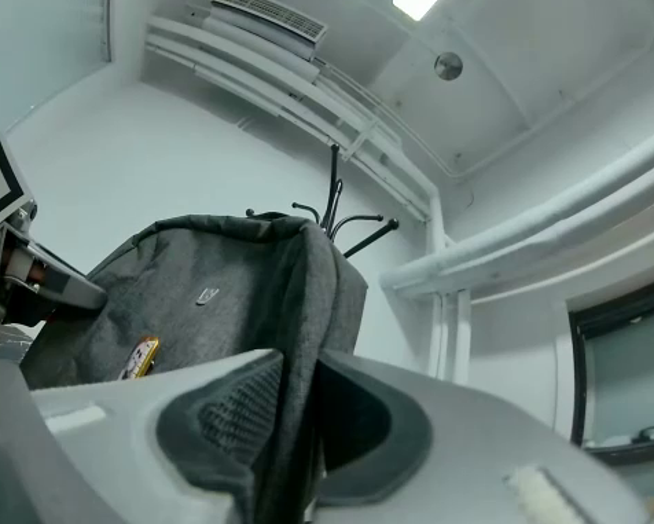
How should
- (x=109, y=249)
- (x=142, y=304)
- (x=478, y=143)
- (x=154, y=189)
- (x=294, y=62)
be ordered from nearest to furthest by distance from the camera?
(x=142, y=304) → (x=109, y=249) → (x=154, y=189) → (x=294, y=62) → (x=478, y=143)

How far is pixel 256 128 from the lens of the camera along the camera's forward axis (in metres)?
1.446

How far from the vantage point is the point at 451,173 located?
1.747 metres

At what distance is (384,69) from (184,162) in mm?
1672

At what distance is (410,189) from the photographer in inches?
67.13

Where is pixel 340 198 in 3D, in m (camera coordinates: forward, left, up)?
(1.688, -0.116, 0.528)

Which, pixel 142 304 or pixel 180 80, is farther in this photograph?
pixel 180 80

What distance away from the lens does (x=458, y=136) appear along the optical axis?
1641 mm

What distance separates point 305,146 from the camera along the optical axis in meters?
1.674

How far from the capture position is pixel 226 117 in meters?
1.321

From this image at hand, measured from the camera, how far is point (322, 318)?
11.8 centimetres

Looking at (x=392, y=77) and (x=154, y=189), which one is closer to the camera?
(x=154, y=189)

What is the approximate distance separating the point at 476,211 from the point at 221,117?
85.87 inches

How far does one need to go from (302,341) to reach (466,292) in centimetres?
158.4

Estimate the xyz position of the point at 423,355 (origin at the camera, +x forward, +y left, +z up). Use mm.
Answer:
(1650, -837, -796)

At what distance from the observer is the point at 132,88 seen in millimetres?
914

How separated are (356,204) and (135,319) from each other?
1785 millimetres

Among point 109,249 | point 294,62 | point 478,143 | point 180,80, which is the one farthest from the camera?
point 478,143

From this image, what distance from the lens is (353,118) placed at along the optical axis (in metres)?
1.285

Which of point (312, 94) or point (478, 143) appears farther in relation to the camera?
point (478, 143)

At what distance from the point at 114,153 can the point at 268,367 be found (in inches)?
64.54

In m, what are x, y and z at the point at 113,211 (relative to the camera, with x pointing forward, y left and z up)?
(0.750, 1.145, 0.263)

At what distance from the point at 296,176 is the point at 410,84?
1.326 m
